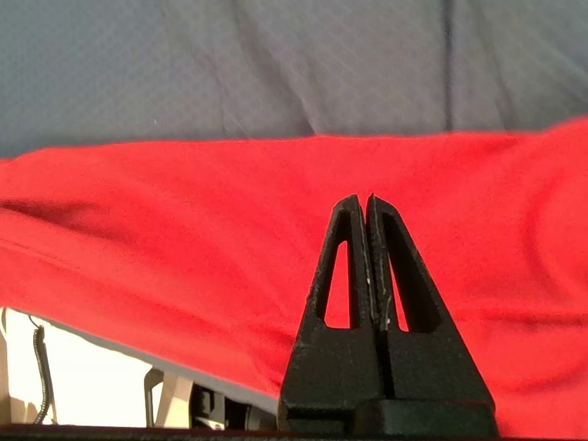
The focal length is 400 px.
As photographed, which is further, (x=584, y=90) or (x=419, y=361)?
(x=584, y=90)

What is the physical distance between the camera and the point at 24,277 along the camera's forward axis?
1.115 feet

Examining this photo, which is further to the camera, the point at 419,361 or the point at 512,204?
the point at 512,204

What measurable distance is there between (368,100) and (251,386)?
0.191m

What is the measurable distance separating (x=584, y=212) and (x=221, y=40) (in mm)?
204

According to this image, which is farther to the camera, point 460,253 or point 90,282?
point 90,282

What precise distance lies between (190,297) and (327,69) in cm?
15.5

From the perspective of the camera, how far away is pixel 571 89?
167 millimetres

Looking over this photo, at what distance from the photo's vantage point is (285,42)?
0.697ft

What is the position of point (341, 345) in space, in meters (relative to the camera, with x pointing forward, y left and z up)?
(0.080, -0.010, -0.025)

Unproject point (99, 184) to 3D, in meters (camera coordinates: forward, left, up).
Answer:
(0.276, 0.129, 0.024)

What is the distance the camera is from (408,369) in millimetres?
73

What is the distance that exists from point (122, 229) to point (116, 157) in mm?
47

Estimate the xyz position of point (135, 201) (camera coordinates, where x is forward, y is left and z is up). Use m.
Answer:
(0.261, 0.100, 0.012)

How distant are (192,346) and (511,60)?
247mm

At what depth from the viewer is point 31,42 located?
0.293m

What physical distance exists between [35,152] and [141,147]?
11.0cm

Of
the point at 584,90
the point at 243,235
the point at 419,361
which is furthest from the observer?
the point at 243,235

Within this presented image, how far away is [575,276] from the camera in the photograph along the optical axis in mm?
159

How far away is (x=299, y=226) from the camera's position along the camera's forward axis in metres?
0.218

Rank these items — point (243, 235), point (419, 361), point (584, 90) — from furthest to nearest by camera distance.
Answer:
point (243, 235)
point (584, 90)
point (419, 361)

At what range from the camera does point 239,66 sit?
227 mm

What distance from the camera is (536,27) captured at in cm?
16.8
